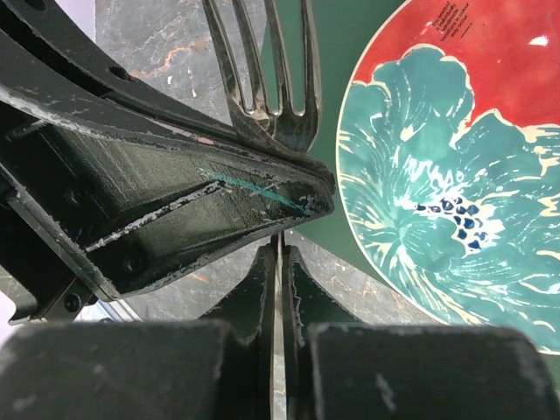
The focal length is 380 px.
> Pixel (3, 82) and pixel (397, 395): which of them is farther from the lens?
pixel (3, 82)
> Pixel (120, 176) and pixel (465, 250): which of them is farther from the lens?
pixel (465, 250)
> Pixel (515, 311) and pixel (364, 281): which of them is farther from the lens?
pixel (364, 281)
